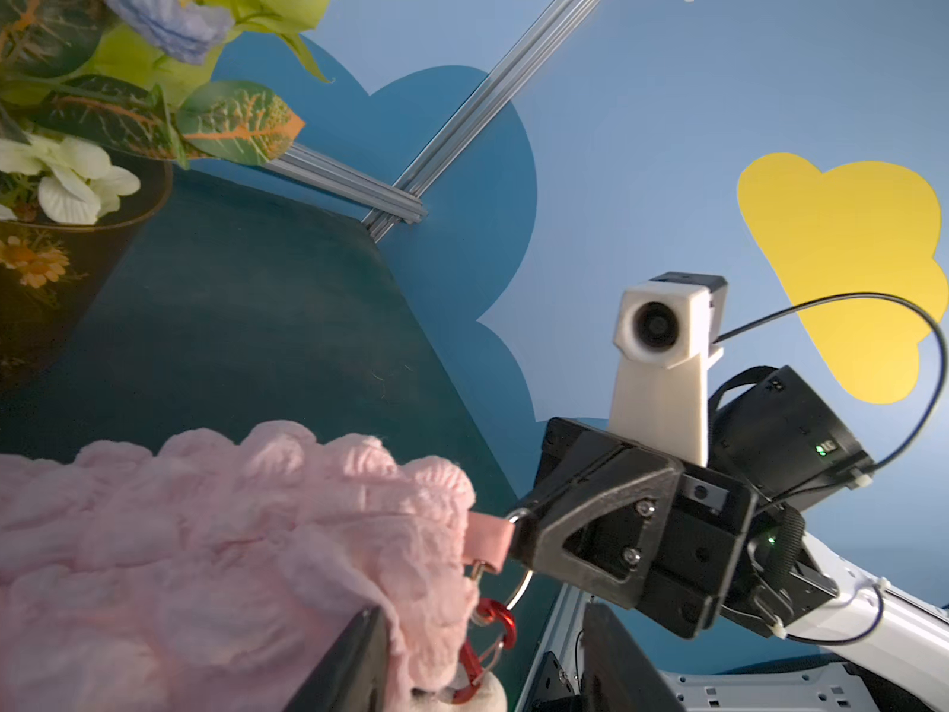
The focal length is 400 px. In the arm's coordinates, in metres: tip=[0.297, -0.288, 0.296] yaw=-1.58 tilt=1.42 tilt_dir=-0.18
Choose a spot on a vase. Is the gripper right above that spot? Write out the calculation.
Vase: pixel (14, 277)
Where the gripper would land: (473, 618)
Error right in the image ≈ -0.159 m
Error up in the image ≈ 0.137 m
Image right, in the arm's axes = (cos(yaw), sin(yaw)) = (cos(-1.58), sin(-1.58)) = (-0.009, -1.000)
Image up, in the arm's axes = (-sin(yaw), cos(yaw)) = (1.000, -0.009)
Move = error right · image right + error up · image up = -0.159 · (-0.009, -1.000) + 0.137 · (1.000, -0.009) = (0.138, 0.158) m
Target = tip + move = (0.297, -0.288) + (0.138, 0.158) = (0.435, -0.130) m
Length of the move = √(0.138² + 0.158²) = 0.210 m
Lined up (within 0.02 m)? 0.210 ≥ 0.02, so no
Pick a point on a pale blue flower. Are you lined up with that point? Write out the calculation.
Pale blue flower: pixel (184, 28)
Where the gripper would land: (473, 618)
Error right in the image ≈ -0.157 m
Error up in the image ≈ 0.172 m
Image right, in the arm's axes = (cos(yaw), sin(yaw)) = (cos(-1.58), sin(-1.58)) = (-0.009, -1.000)
Image up, in the arm's axes = (-sin(yaw), cos(yaw)) = (1.000, -0.009)
Move = error right · image right + error up · image up = -0.157 · (-0.009, -1.000) + 0.172 · (1.000, -0.009) = (0.173, 0.155) m
Target = tip + move = (0.297, -0.288) + (0.173, 0.155) = (0.470, -0.133) m
Length of the move = √(0.173² + 0.155²) = 0.232 m
Lined up (within 0.02 m)? 0.232 ≥ 0.02, so no
